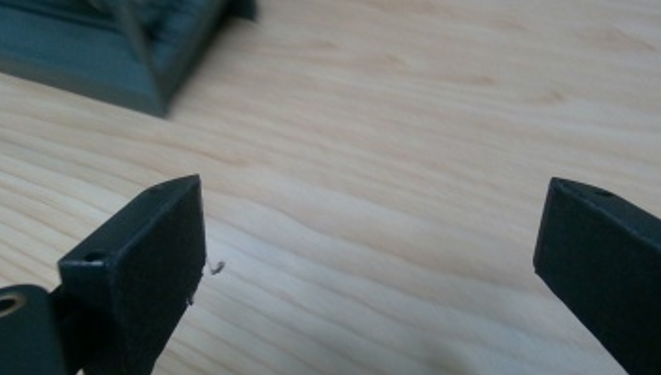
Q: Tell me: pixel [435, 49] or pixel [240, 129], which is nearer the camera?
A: I'd say pixel [240, 129].
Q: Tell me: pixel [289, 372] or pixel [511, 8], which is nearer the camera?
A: I'd say pixel [289, 372].
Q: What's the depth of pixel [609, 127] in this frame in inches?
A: It's 7 in away.
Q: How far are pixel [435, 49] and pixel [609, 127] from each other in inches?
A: My estimate is 4 in.
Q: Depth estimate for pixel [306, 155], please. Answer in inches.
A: Depth: 7 in.
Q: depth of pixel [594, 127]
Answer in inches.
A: Roughly 7 in from the viewpoint.
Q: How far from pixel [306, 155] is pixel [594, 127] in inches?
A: roughly 5 in
